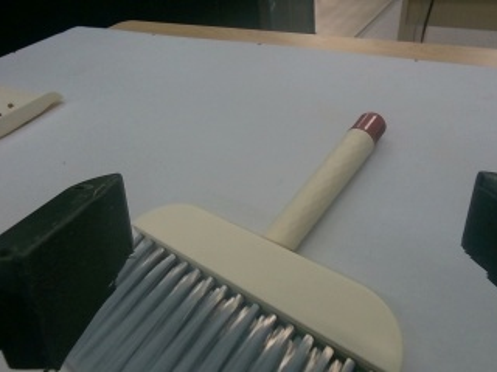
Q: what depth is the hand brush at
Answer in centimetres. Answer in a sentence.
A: The camera sees the hand brush at a depth of 18 centimeters.
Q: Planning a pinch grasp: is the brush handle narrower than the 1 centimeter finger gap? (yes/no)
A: no
